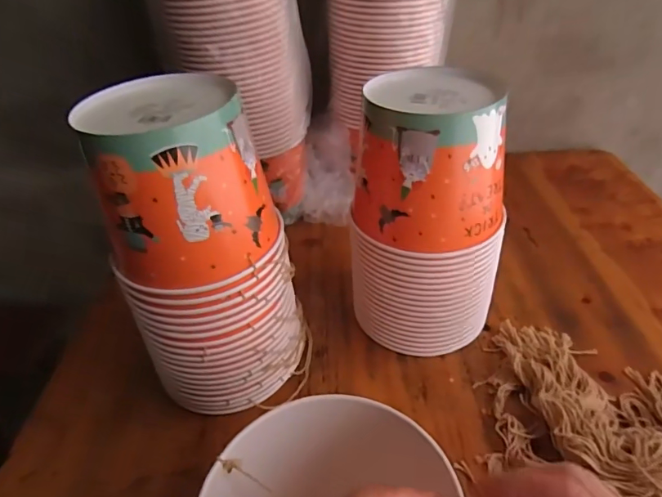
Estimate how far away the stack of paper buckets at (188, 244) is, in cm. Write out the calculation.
Edges: (140, 77), (250, 406)
True span: about 32.7 cm
Apparent span = sqrt((250 - 140)^2 + (406 - 77)^2) = 347 px
Focal length: about 470 px
Distance = focal length * true span / apparent span = 470 * 32.7 / 347 = 44.3 cm
